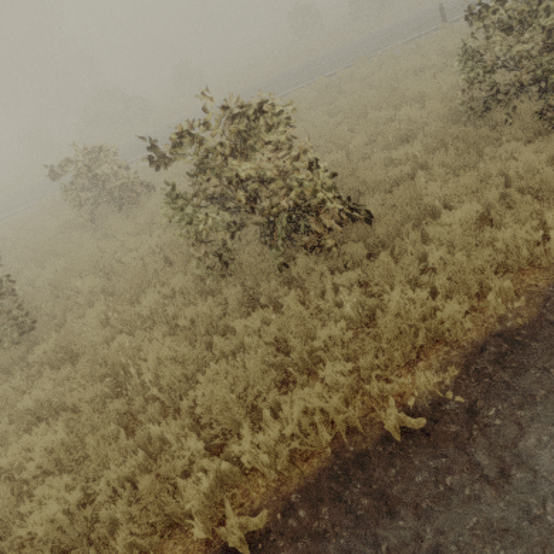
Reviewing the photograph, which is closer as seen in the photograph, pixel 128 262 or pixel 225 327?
pixel 225 327

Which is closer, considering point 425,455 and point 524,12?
point 425,455

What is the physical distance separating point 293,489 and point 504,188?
501 cm

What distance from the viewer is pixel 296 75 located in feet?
70.5

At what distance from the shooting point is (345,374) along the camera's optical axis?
16.4ft

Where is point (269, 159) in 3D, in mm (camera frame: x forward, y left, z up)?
(6057, 114, 1624)

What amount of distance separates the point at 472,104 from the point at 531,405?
20.6 feet

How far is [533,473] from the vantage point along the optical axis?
12.8 feet

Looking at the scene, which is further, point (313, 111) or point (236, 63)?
point (236, 63)

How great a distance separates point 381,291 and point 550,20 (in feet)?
16.9

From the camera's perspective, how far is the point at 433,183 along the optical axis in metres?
7.09

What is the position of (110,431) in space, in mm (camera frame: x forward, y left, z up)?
(5300, 1892, -1688)

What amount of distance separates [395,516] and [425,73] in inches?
501

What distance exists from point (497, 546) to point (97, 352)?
5.75 m

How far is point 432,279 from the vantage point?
5.67 meters

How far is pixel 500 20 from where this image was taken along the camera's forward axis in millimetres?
7373

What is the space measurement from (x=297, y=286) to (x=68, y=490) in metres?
3.85

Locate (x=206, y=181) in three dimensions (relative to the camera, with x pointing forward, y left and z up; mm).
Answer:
(6448, 1036, 1421)

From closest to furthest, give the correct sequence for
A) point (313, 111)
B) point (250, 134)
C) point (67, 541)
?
1. point (67, 541)
2. point (250, 134)
3. point (313, 111)

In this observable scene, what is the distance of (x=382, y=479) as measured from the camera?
4277mm

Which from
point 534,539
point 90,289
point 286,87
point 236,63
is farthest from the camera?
point 236,63

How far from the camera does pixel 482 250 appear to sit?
543 cm
